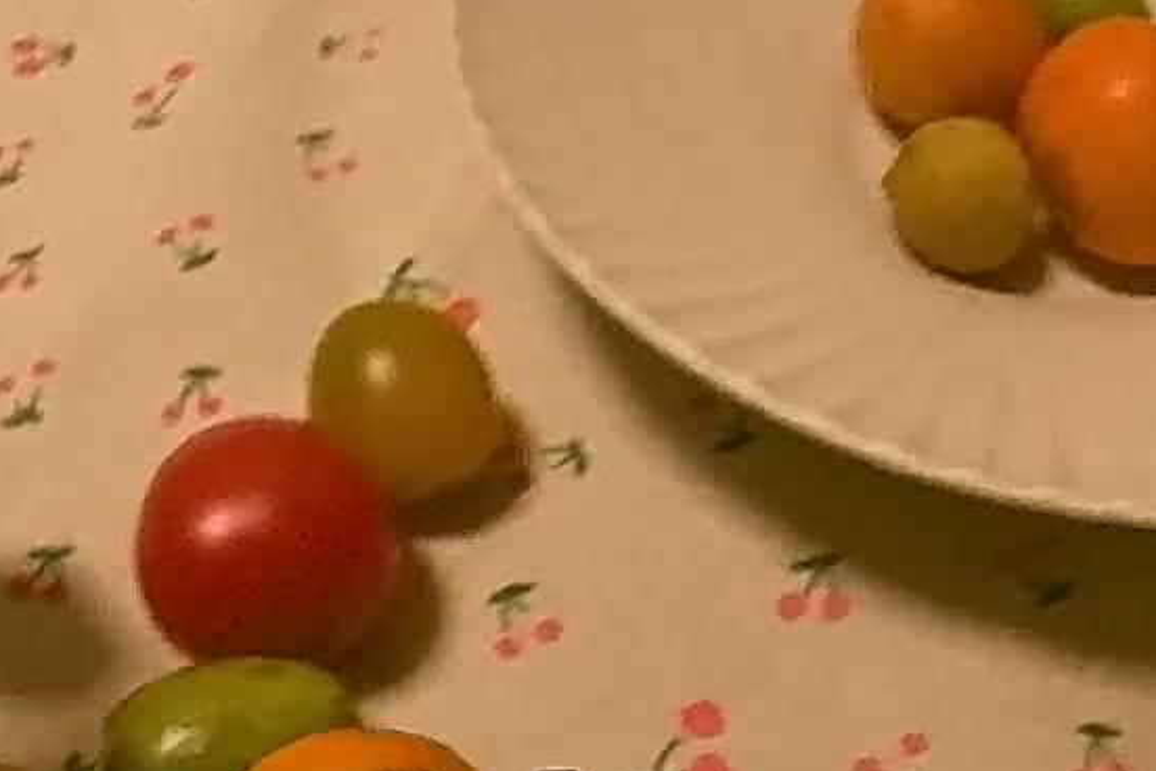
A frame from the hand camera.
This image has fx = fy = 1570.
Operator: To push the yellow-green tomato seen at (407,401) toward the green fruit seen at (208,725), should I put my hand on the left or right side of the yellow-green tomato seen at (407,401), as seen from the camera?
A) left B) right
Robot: B
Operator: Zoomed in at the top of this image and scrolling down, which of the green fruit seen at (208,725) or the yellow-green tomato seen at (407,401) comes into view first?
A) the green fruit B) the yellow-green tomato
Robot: B
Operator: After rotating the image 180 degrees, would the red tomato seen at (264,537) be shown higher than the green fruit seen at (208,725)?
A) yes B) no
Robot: B
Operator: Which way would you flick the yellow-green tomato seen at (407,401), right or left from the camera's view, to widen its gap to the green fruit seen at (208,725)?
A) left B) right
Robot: B
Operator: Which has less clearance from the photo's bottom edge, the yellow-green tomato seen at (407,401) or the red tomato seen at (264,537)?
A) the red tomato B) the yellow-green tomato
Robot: A
